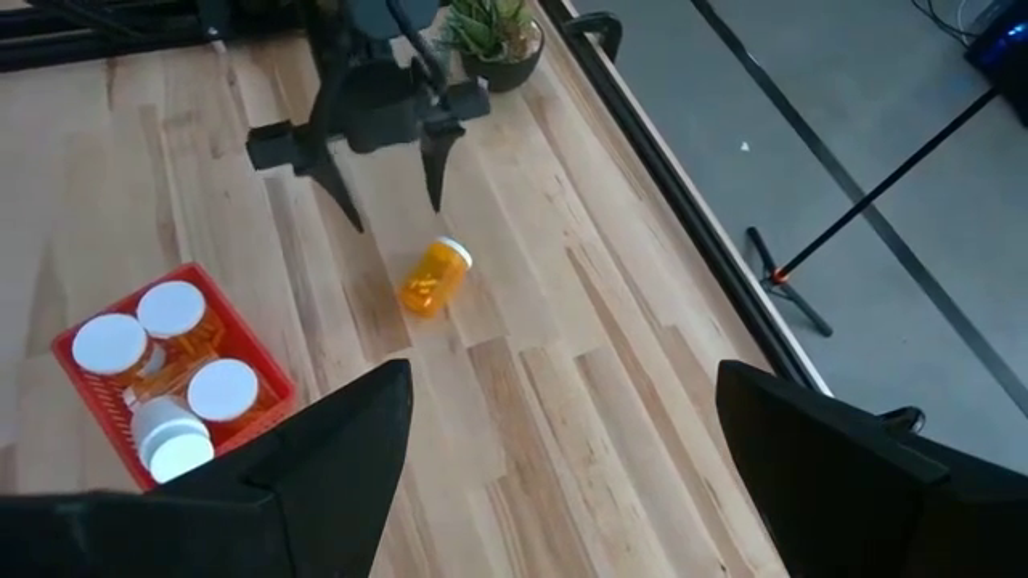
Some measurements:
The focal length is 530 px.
Starting at the white cap at x=169, y=312 and applying the offset to the unlabeled orange pill bottle at x=434, y=280 twice, on which side of the unlabeled orange pill bottle at x=434, y=280 do you land, right or left? -> right
Which of the unlabeled orange pill bottle at x=434, y=280 or the white cap at x=169, y=312 would a right-to-left scan of the image pass over second? -> the white cap
